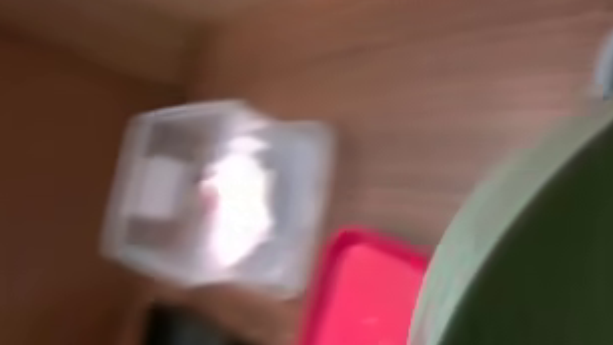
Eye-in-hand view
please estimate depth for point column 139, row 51 Approximately 1106 millimetres.
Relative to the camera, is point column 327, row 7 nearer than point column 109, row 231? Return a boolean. True
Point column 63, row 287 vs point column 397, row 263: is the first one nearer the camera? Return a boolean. False
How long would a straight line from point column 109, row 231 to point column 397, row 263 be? Straight line: 674 millimetres.
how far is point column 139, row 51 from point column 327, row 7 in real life 462 millimetres
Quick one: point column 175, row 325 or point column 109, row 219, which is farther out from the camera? That would be point column 109, row 219.
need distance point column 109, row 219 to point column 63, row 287 Estimated: 121 millimetres.
